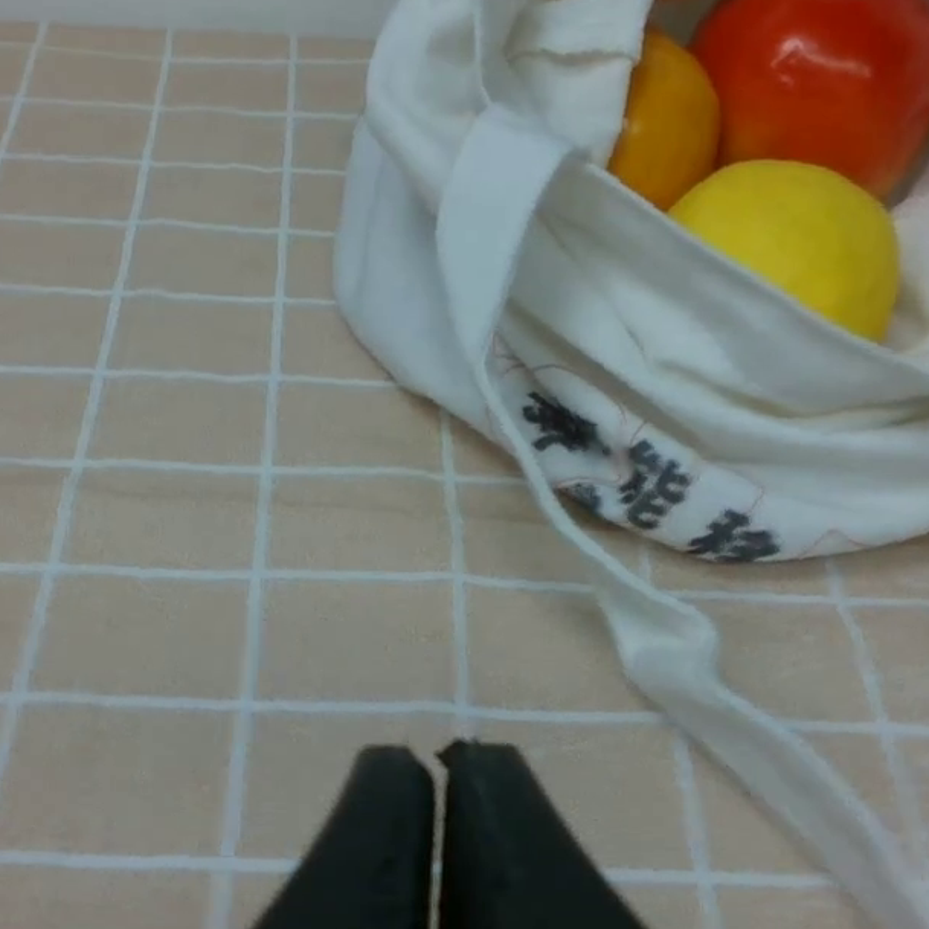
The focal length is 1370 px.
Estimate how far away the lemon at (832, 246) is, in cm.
34.3
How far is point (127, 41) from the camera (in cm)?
52.3
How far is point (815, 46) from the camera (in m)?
0.365
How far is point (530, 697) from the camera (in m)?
0.300
